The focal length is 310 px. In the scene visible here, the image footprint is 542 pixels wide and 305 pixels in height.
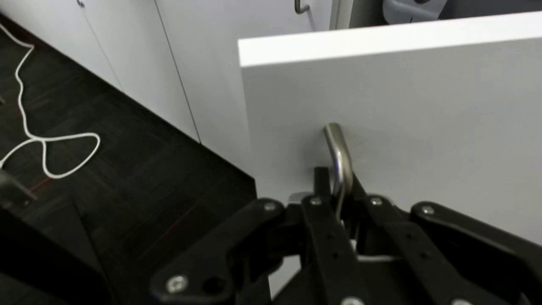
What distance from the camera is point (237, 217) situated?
116 millimetres

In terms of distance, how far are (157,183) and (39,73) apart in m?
1.026

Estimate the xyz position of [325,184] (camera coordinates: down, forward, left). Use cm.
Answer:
(1.4, 14.6, -2.4)

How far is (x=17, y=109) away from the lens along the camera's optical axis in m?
1.411

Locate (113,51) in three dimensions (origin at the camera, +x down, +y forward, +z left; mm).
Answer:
(-347, 1051, 541)

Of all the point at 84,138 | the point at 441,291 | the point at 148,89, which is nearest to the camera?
the point at 441,291

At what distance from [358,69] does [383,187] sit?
0.080 metres

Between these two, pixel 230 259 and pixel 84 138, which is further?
pixel 84 138

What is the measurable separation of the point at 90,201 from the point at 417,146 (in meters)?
1.193

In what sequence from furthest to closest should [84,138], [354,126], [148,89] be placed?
[84,138] > [148,89] > [354,126]

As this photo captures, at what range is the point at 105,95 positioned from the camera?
1.459 meters

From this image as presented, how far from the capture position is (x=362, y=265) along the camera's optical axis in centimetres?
9.2

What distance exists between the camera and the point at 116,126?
4.358 ft

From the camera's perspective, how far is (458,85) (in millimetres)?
141

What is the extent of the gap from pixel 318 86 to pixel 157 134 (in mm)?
1255

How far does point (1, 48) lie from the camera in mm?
1719

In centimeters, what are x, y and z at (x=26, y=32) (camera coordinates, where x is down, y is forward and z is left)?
(-70.1, 179.9, 142.6)

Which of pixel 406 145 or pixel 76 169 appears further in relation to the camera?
pixel 76 169

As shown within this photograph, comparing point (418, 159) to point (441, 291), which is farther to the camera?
point (418, 159)

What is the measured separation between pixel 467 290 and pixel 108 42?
1191 millimetres

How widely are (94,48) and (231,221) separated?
4.277 feet

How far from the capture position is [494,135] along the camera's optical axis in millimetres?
159

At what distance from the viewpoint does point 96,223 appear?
3.448ft
